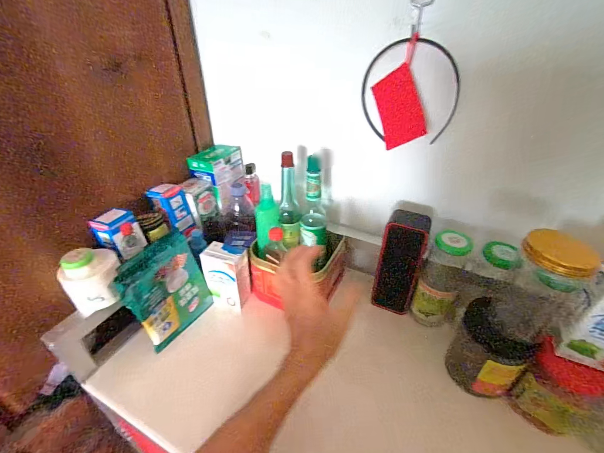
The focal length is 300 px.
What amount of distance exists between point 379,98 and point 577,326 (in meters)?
0.357

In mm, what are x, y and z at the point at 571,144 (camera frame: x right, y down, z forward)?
(369, -112, 410)

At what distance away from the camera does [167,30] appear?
1.540 feet

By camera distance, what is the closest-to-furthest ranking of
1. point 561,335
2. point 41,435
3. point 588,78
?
point 561,335, point 588,78, point 41,435

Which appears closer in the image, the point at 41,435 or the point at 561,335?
the point at 561,335

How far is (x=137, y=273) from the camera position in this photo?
0.420 m

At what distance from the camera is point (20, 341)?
0.413 m

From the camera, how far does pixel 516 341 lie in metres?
0.364

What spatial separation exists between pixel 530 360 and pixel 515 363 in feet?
0.055

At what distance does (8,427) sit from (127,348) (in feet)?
0.531

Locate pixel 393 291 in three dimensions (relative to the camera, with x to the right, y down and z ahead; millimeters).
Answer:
(149, 106, 487)

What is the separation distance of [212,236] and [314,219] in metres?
0.198

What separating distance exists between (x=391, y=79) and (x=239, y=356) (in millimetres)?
523

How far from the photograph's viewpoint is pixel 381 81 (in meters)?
0.411

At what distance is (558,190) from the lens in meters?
0.424

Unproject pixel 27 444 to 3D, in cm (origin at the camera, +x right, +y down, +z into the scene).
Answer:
(-39.8, 31.5, 43.4)

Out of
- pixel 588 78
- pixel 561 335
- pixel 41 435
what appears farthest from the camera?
pixel 41 435

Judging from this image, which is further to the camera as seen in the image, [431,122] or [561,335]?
[431,122]

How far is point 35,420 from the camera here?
440 mm

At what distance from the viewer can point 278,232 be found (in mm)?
466

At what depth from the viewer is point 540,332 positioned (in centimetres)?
34.6

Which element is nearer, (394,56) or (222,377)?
(394,56)

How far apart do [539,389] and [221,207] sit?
551 mm
